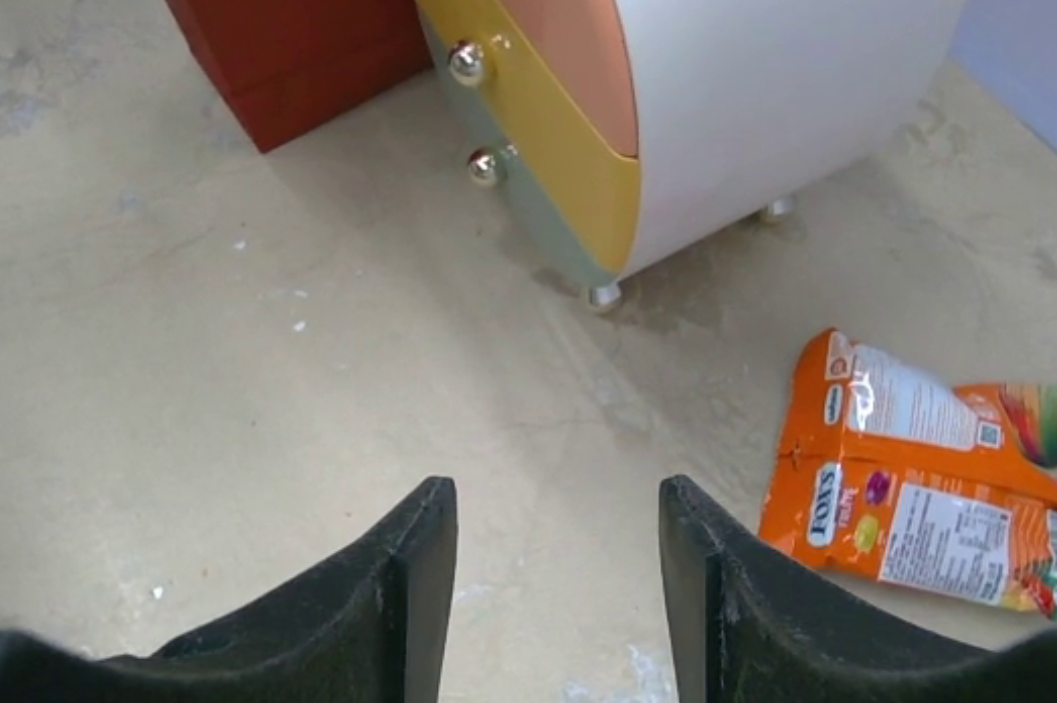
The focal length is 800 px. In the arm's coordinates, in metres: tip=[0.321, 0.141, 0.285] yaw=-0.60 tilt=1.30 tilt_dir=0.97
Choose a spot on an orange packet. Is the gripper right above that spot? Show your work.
Orange packet: pixel (916, 481)
Going straight down, the gripper lands at: (561, 651)
Error right in the image ≈ 0.178 m
Error up in the image ≈ 0.076 m
Image right, in the arm's axes = (cos(yaw), sin(yaw)) = (cos(-0.60), sin(-0.60)) = (0.825, -0.565)
Image up, in the arm's axes = (-sin(yaw), cos(yaw)) = (0.565, 0.825)
Move = error right · image right + error up · image up = 0.178 · (0.825, -0.565) + 0.076 · (0.565, 0.825) = (0.190, -0.038) m
New position = tip + move = (0.321, 0.141) + (0.190, -0.038) = (0.511, 0.103) m
Distance to move = √(0.190² + (-0.038)²) = 0.194 m
Lined up (within 0.02 m)? 0.194 ≥ 0.02, so no
